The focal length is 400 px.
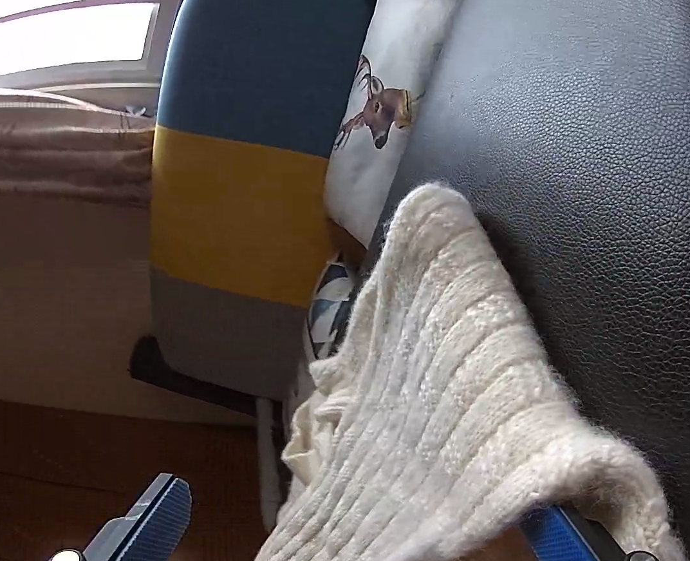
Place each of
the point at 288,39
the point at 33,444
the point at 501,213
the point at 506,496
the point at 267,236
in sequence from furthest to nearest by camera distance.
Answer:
the point at 33,444
the point at 267,236
the point at 288,39
the point at 501,213
the point at 506,496

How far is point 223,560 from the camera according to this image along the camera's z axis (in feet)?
3.426

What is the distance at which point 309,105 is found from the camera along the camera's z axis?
2.398ft

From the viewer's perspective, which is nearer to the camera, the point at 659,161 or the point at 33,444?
the point at 659,161

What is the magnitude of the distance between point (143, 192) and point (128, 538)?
40.78 inches

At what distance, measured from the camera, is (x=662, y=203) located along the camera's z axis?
0.092 m

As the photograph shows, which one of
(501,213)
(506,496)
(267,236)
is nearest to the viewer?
(506,496)

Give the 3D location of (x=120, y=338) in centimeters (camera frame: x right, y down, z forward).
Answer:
(-77.4, 16.8, 119.2)

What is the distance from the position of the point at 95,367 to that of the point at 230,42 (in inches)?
47.30

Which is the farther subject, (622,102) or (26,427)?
(26,427)

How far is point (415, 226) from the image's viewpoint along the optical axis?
17.5 centimetres

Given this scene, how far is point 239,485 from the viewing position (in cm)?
130.7

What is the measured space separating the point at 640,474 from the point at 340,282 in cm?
76.2

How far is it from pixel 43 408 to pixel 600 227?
1.992m

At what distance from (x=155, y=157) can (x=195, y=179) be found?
0.129 m

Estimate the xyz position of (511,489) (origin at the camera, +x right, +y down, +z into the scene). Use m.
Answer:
(0.049, 0.059, 0.095)

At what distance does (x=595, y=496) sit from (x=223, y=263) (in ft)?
2.935

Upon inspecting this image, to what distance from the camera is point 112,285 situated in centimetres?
109.5

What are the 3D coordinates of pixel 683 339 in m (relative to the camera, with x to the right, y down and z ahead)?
(0.093, 0.010, 0.078)

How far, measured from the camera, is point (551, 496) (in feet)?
0.271

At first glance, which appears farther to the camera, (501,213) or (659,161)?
(501,213)

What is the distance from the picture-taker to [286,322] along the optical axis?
38.14 inches

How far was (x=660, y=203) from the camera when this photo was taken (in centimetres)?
9.3
